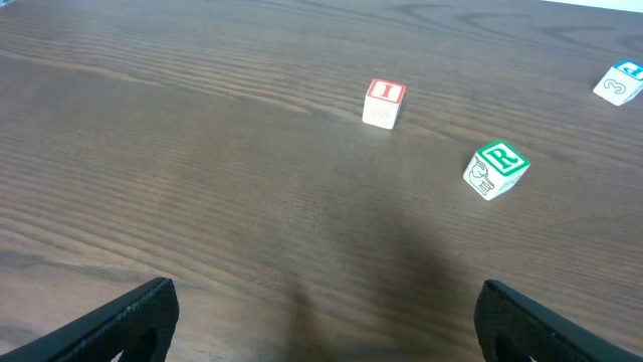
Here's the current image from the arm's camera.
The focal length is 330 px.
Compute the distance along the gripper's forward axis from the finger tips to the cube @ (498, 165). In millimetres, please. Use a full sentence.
Moving straight along its axis, the tool tip reaches the level of the cube @ (498, 165) after 151 millimetres.
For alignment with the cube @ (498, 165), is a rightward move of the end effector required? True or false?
true
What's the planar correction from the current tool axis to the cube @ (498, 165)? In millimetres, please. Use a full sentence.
Aligning the claw with the cube @ (498, 165) in the gripper's frame takes 130 millimetres right and 23 millimetres down.
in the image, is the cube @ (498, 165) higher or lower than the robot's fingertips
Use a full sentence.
In the image, the cube @ (498, 165) appears higher than the robot's fingertips.
